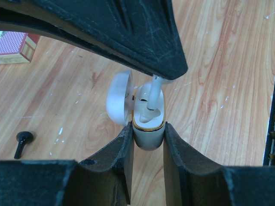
Question: Work out how far the white charging case at pixel (148, 138) is from the red-white box at pixel (7, 47).
A) 26.1 cm
B) 140.5 cm
C) 80.2 cm
D) 45.7 cm
Answer: A)

Question: In this picture, how far from the camera is the red-white box at pixel (7, 47)?
A) 8.4 cm
B) 27.0 cm
C) 15.0 cm
D) 48.6 cm
Answer: B)

Question: If I'm looking through this camera, how far away is the white charging case at pixel (148, 138)?
A) 7.0 cm
B) 11.9 cm
Answer: B)

Question: Estimate the true distance between the point at (122, 191) and the point at (99, 135).
A) 13.9 cm
B) 8.6 cm
Answer: A)

Question: Along the viewing direction, how far away is the point at (82, 32)?
A) 13.0 cm
B) 7.6 cm
Answer: B)

Question: Determine whether the point at (5, 72) or the point at (99, 135) is closer to the camera.
A) the point at (99, 135)
B) the point at (5, 72)
Answer: A)

Question: Less than 13 cm from the camera: is that where the point at (71, 159) is?
A) No
B) Yes
Answer: A)

Question: Tell me whether the point at (265, 78) is closer to the camera than the point at (68, 59).
A) Yes
B) No
Answer: A)

